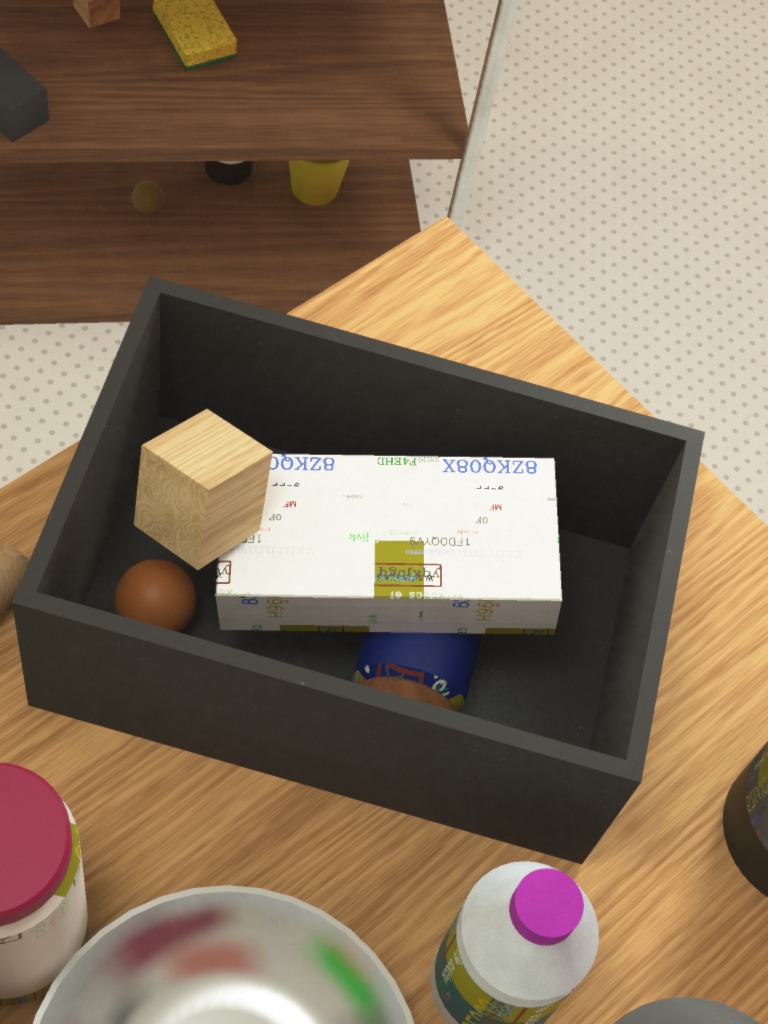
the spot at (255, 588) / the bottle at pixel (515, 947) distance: 215 millimetres.
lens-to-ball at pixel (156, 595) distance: 856 millimetres.
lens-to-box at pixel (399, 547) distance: 825 millimetres.
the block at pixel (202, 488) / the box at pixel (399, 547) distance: 112 millimetres.
